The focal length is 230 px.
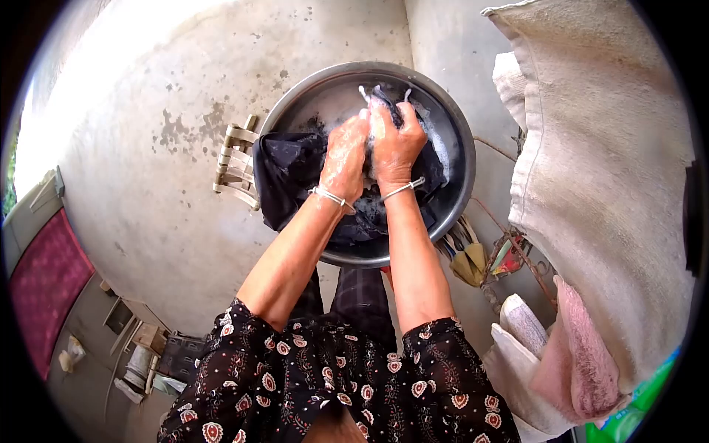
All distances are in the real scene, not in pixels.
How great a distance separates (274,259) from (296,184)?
146 mm

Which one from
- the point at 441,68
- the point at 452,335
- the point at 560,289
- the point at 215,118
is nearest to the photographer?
the point at 560,289

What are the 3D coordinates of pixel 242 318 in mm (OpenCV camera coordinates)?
(-125, 111, 218)

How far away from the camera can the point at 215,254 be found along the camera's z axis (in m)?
1.298

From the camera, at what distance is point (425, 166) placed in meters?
0.376

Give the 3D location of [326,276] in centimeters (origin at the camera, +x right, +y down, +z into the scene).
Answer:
(-16.5, 34.0, 135.5)

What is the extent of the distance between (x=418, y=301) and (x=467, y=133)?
0.870 feet

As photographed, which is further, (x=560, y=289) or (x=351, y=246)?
(x=351, y=246)

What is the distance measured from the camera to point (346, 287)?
61.5cm

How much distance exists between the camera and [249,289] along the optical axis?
24.6 centimetres

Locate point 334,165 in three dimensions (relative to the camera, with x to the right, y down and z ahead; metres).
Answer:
(-0.022, -0.061, 0.251)

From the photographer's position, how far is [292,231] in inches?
10.12

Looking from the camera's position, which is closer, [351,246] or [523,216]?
[523,216]

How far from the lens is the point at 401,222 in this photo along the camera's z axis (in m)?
0.286

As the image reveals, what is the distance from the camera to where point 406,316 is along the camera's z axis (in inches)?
11.34

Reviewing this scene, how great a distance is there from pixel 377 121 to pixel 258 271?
9.01 inches

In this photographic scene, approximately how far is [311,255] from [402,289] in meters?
0.130

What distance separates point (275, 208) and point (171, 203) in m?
1.209

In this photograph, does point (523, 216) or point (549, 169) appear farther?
point (523, 216)

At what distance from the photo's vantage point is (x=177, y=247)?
3.948 feet

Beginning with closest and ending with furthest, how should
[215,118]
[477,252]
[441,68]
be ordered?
[477,252]
[441,68]
[215,118]

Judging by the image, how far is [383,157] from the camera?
0.263 m

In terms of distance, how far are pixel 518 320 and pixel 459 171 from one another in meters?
0.271
